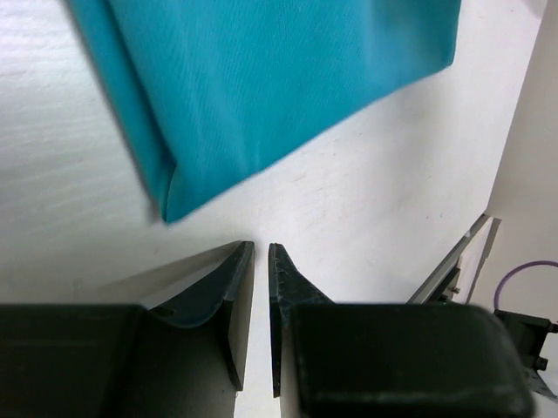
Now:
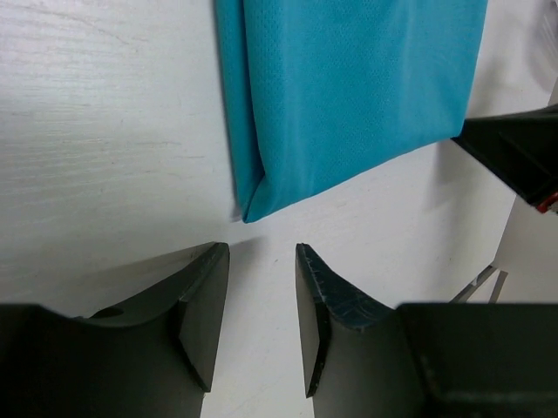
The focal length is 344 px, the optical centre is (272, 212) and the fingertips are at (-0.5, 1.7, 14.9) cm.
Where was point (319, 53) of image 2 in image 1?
out of view
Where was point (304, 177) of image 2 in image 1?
[243, 150]
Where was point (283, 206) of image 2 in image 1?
[219, 192]
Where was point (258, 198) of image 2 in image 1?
[176, 190]
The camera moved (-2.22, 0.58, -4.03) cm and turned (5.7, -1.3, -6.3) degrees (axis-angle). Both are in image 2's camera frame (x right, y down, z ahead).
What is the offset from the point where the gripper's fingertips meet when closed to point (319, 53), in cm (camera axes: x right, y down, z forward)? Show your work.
Match in image 1: out of view, so can't triangulate
Depth ≈ 14.5 cm
Right of the camera = (x - centre x) × depth / focal length = (319 - 272) × 14.5 / 344 = 2.0 cm
Down from the camera = (y - centre y) × depth / focal length = (53 - 212) × 14.5 / 344 = -6.7 cm
Offset = (right, down, depth) - fingertips = (2.0, -6.7, 14.5) - (-0.5, 1.7, 14.9) = (2.5, -8.4, -0.4) cm
If I closed now, would that point be between the fingertips? no
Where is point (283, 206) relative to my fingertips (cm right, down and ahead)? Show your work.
Match in image 1: (219, 192)
Lens distortion: small
With the camera's turn undone = (219, 192) rotated by (-5.7, 1.3, 6.3) degrees = (228, 221)
Shift in x = 228 - 283 = -55 px
Pixels from centre = 228 - 272 = -44 px
Depth = (focal length × move right - pixels from centre × move ahead) / shift = (344 × (-2.22) - (-44) × (-4.03)) / (-55) = (-763.68 - 177.32) / (-55) = -941 / (-55) = 17.1 cm
Right of the camera = (x - centre x) × depth / focal length = (283 - 272) × 17.1 / 344 = 0.5 cm
Down from the camera = (y - centre y) × depth / focal length = (206 - 212) × 17.1 / 344 = -0.3 cm
Offset = (right, down, depth) - fingertips = (0.5, -0.3, 17.1) - (-0.5, 1.7, 14.9) = (1.0, -2.0, 2.2) cm
If I closed now, would that point be between the fingertips? no
